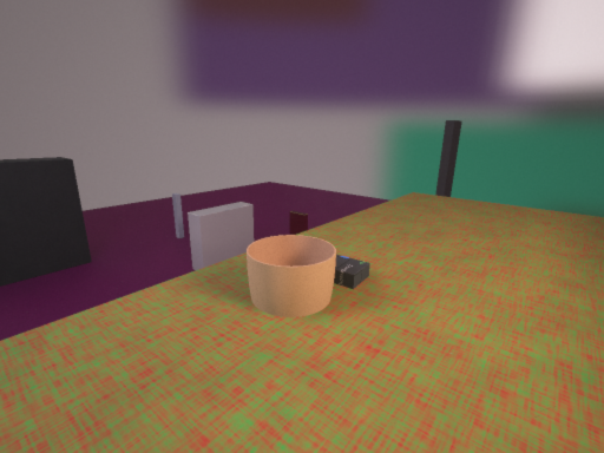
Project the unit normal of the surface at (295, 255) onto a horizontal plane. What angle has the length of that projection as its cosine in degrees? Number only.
3
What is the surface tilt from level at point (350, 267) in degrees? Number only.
1
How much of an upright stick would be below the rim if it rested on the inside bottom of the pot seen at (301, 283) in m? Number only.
0.063
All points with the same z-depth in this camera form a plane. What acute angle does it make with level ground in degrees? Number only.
73
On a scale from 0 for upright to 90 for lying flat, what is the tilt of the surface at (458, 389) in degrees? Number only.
90
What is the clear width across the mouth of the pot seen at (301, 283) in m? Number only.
0.118
